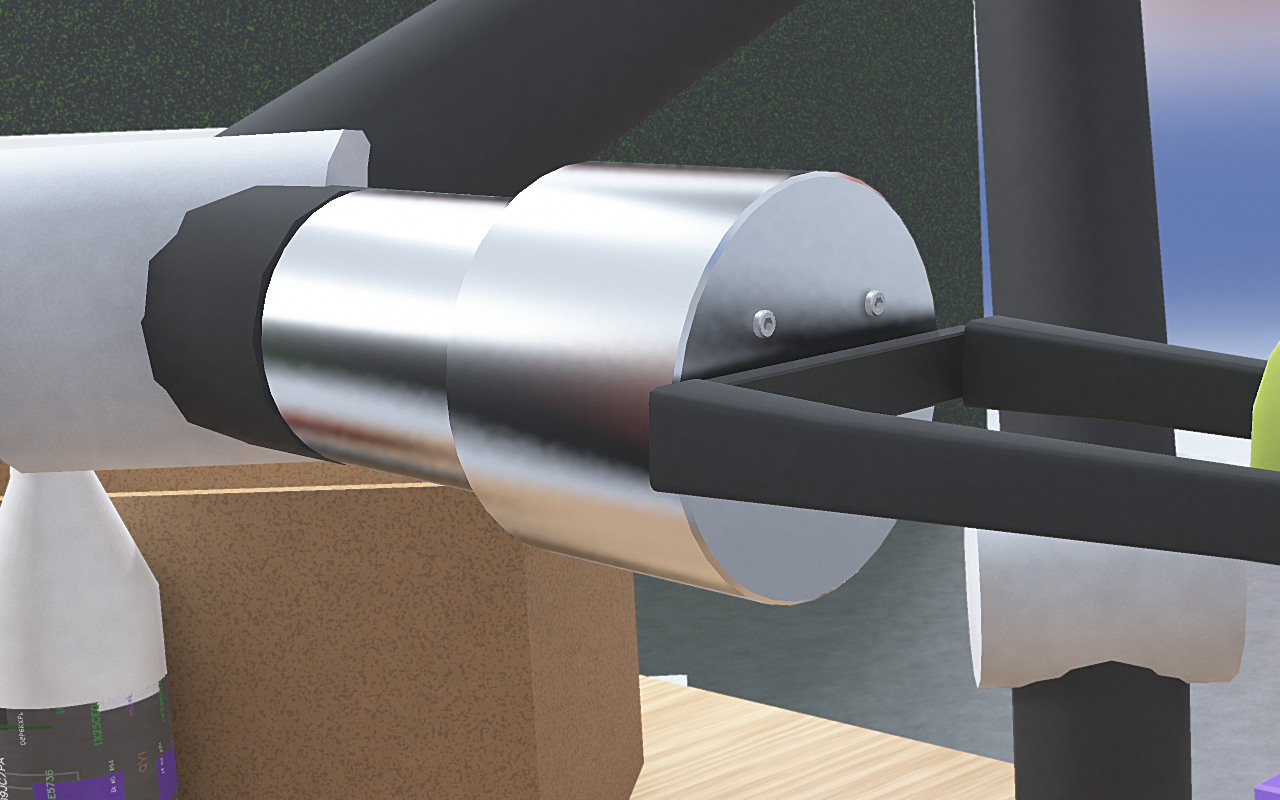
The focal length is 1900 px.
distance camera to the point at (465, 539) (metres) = 0.792
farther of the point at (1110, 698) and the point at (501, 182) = point at (1110, 698)
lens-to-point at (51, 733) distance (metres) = 0.747
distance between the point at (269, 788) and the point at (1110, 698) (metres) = 0.361
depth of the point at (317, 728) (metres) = 0.813
